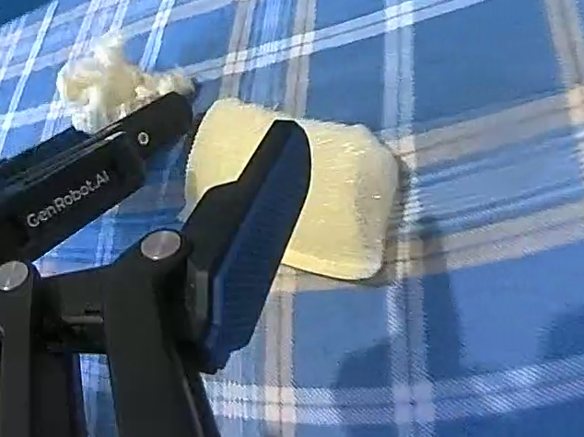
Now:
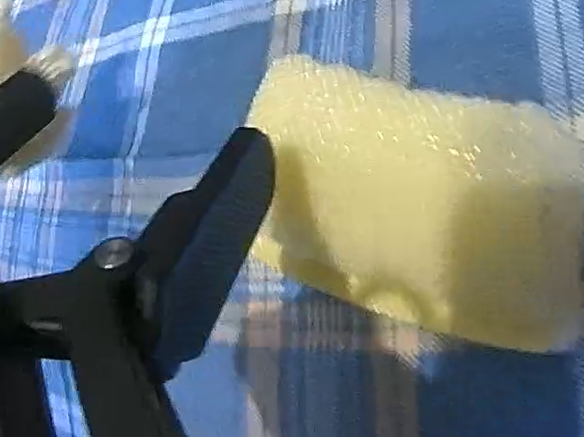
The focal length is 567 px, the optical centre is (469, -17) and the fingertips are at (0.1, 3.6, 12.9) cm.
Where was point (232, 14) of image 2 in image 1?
[195, 73]
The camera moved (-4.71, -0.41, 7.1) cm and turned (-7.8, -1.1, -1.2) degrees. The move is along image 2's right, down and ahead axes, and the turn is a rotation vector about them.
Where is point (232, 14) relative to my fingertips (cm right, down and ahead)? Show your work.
Same point in image 1: (195, 73)
Lens distortion: too large to triangulate
Estimated depth ≈ 18.9 cm
Right of the camera ≈ -8.4 cm
Down from the camera ≈ 1.1 cm
From the fingertips = (right, down, depth) - fingertips = (-8.4, 1.1, 18.9) - (0.1, 3.6, 12.9) = (-8.5, -2.5, 6.0) cm
Would closing now pinch that exact spot? no
